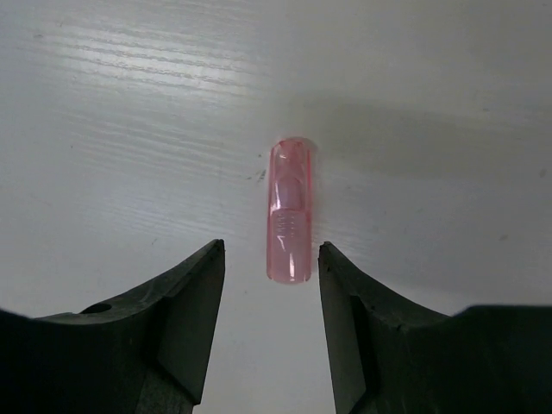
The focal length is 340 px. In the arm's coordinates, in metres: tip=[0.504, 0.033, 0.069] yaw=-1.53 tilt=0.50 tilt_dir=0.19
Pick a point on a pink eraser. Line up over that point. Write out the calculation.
Pink eraser: pixel (290, 211)
Spot straight below the gripper: (279, 211)
Gap right in the picture: about 0.005 m
Gap up in the picture: about 0.002 m
Picture right, in the arm's axes = (cos(yaw), sin(yaw)) = (cos(-1.53), sin(-1.53)) = (0.041, -0.999)
Picture up, in the arm's axes = (-sin(yaw), cos(yaw)) = (0.999, 0.041)
Move = gap right * picture right + gap up * picture up = 0.005 * (0.041, -0.999) + 0.002 * (0.999, 0.041) = (0.002, -0.005) m
Target = tip + move = (0.504, 0.033) + (0.002, -0.005) = (0.506, 0.028) m
Length of the move = sqrt(0.002^2 + (-0.005)^2) = 0.005 m
Lined up before moving (within 0.02 m)? 0.005 < 0.02, so yes
